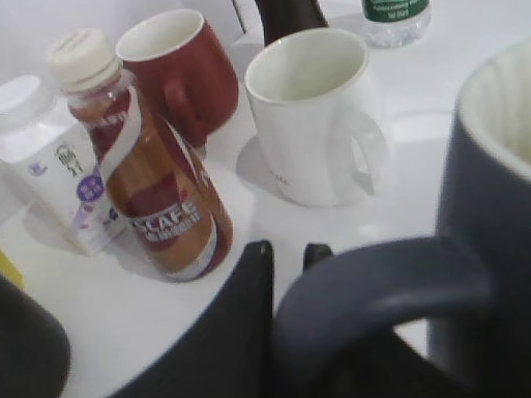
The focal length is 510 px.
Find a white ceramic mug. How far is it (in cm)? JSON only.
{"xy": [312, 114], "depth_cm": 29.3}
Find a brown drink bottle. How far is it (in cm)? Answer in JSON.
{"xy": [142, 181], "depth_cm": 27.6}
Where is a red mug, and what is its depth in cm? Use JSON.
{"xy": [177, 67], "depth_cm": 39.8}
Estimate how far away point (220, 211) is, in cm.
32.2
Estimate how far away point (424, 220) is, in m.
0.309
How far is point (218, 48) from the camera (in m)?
0.432
